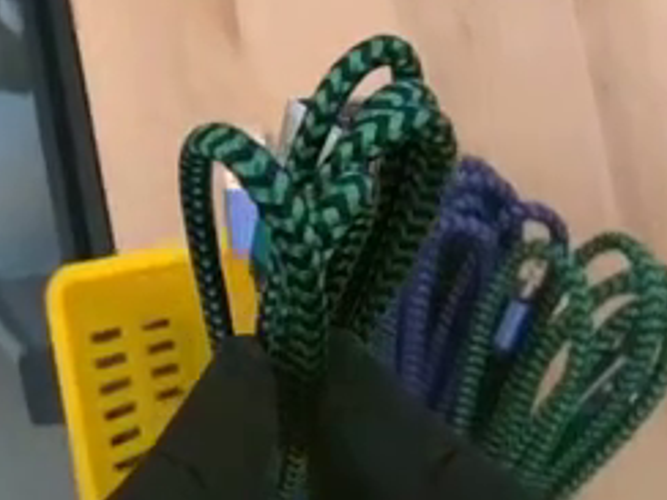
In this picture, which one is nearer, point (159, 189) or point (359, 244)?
point (359, 244)

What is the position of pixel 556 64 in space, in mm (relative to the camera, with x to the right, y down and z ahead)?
(58, -50, 250)

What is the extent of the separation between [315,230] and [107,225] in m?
0.196

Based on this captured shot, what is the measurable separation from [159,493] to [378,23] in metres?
0.215

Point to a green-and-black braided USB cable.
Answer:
(315, 200)

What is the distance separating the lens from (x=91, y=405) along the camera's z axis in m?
0.232

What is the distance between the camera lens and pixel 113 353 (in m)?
0.244

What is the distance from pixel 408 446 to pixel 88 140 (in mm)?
233

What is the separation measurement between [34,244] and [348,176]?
62.8 centimetres

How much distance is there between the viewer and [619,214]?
247 millimetres

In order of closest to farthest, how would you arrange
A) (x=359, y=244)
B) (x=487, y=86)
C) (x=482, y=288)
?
(x=359, y=244), (x=482, y=288), (x=487, y=86)

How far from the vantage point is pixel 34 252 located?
2.275ft

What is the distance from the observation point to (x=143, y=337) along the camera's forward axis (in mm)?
256

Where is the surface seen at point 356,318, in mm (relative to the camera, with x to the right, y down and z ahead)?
(2, 9, 115)

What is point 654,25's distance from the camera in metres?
0.244

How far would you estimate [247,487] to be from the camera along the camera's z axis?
0.068 meters

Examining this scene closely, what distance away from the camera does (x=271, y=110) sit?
270 mm

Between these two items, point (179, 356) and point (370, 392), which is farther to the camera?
point (179, 356)
